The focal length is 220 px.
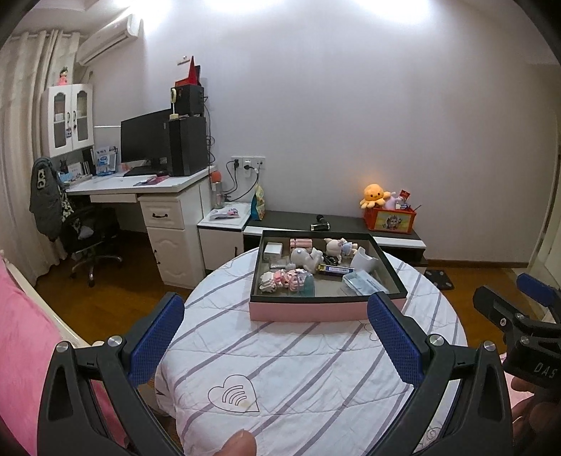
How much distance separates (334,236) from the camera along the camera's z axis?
548 millimetres

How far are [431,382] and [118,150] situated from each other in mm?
2336

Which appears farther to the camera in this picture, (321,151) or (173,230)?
(321,151)

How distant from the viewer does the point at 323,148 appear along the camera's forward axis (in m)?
1.41

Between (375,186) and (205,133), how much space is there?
1.20 meters

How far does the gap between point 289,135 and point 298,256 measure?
3.779 ft

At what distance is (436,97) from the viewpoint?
1096 mm

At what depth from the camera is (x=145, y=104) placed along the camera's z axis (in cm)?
137.6

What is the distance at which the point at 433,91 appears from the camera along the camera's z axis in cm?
108.0

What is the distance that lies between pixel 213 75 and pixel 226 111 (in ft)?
1.01

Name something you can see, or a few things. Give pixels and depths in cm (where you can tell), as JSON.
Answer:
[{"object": "pink bedcover", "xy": [18, 337]}, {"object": "small pig plush", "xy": [334, 247], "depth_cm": 51.4}, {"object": "clear plastic case", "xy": [365, 283]}, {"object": "pink building-block toy", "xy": [283, 280], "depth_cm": 42.2}, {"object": "pink striped package", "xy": [300, 242], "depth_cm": 52.0}, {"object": "white cup", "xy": [363, 261], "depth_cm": 45.4}]

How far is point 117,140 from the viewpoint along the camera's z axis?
5.061 feet

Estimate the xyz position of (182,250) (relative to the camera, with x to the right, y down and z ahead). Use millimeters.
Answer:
(-597, 135, 1248)

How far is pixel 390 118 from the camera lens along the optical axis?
1.25 m

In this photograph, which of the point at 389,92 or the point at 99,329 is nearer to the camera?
the point at 99,329

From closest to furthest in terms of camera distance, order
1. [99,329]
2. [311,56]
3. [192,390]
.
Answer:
[192,390] < [99,329] < [311,56]

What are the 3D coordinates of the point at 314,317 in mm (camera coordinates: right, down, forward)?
(59, 154, 355)

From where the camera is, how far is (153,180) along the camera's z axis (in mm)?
1204
